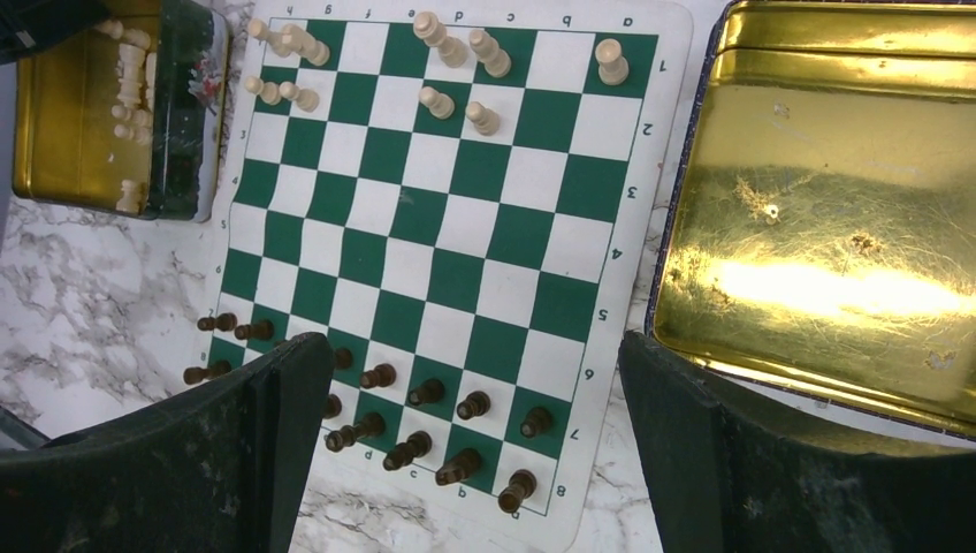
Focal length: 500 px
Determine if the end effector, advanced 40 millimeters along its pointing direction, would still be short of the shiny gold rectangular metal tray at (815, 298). yes
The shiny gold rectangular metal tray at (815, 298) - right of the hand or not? yes
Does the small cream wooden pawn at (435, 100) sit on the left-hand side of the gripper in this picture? yes
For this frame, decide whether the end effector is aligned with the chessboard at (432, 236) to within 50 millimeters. no
